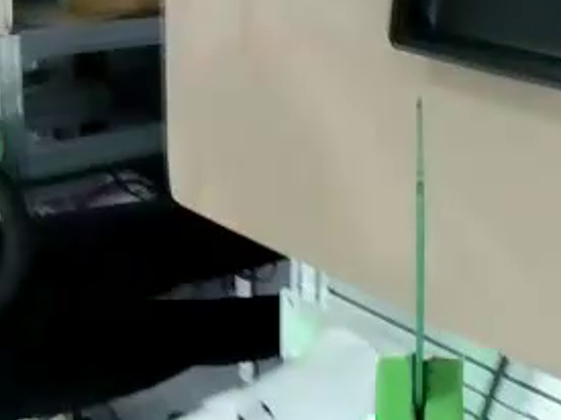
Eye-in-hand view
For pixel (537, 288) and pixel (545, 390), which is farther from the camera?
pixel (545, 390)
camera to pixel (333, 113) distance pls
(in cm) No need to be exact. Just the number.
54
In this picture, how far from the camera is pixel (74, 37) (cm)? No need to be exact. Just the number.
160
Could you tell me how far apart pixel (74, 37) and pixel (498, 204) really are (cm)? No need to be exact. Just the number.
136
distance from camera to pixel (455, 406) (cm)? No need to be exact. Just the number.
13
